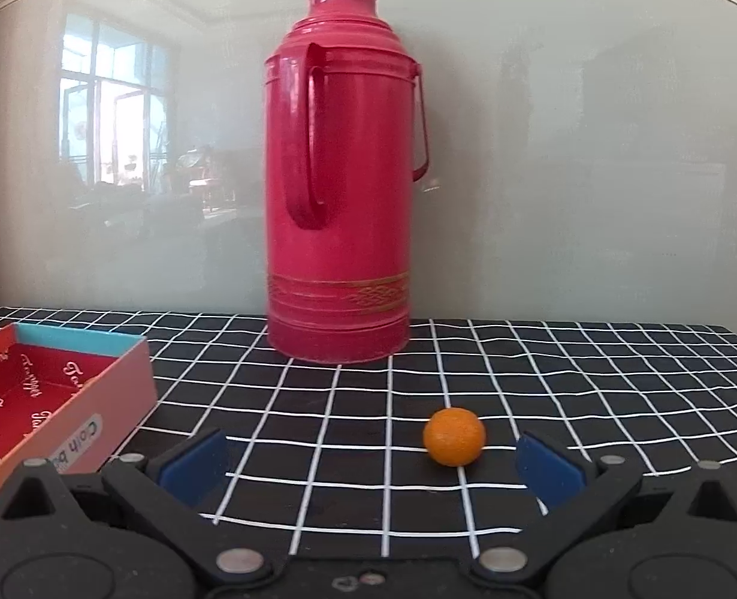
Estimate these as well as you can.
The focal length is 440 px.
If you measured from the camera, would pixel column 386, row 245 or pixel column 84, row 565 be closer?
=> pixel column 84, row 565
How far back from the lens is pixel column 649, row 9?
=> approximately 421 millimeters
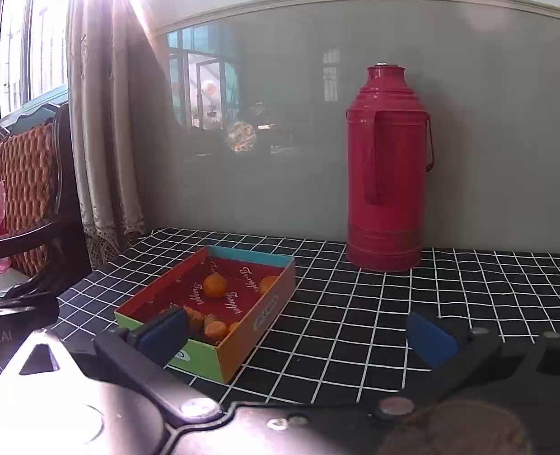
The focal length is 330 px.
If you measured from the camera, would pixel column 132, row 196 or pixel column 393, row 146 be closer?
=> pixel column 393, row 146
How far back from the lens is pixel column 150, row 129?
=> approximately 842 millimeters
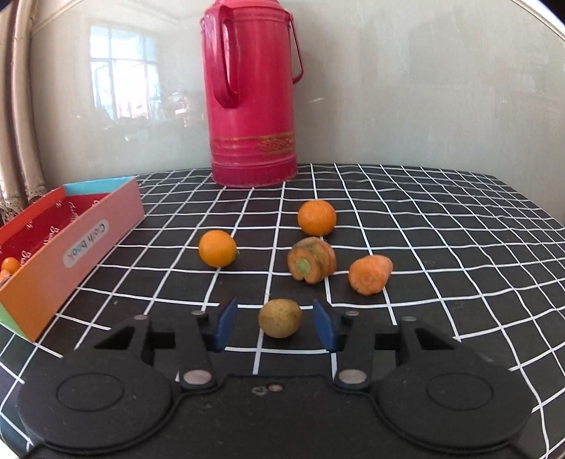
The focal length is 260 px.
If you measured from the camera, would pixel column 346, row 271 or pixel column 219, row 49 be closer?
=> pixel column 346, row 271
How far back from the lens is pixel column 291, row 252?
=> approximately 209 millimeters
